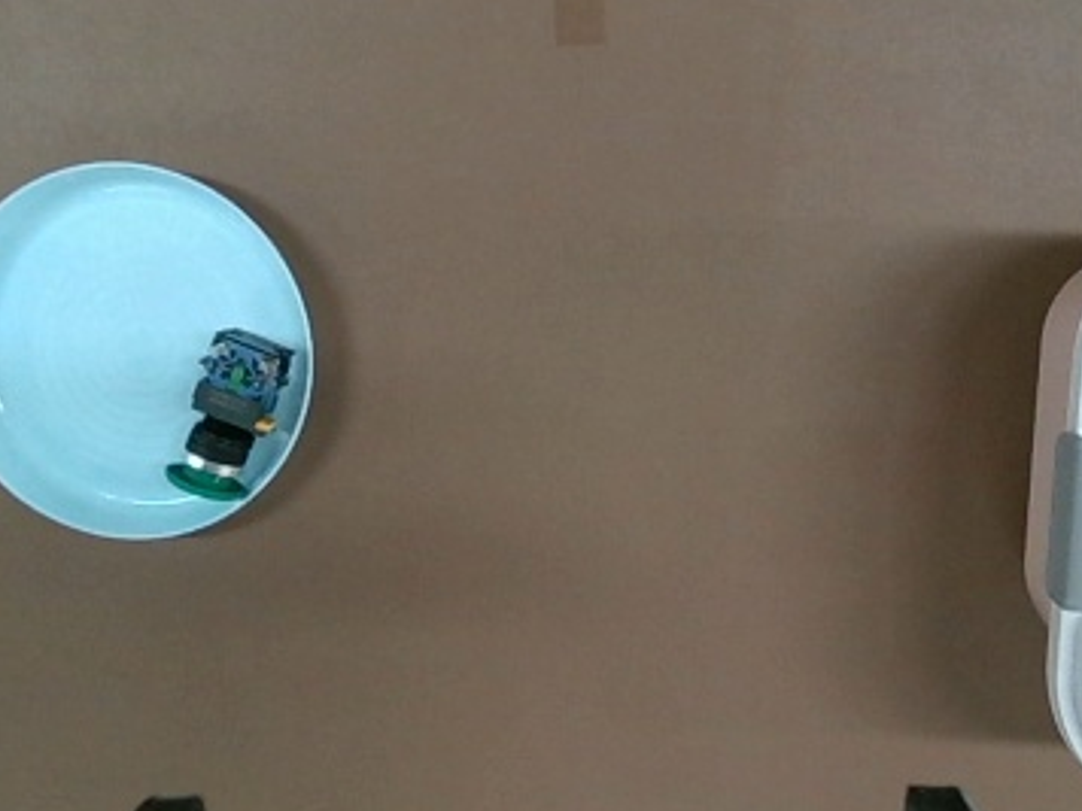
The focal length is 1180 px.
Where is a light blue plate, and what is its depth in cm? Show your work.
Location: (92, 293)
Edges: (126, 165), (126, 539)
Apparent size = 539 - 165 = 374 px
Physical size ~ 18.4 cm
Distance from the camera = focal length * physical size / apparent size = 1180 * 18.4 / 374 = 58.1 cm
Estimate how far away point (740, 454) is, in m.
0.58
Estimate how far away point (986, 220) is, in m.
0.56
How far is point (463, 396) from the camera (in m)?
0.59
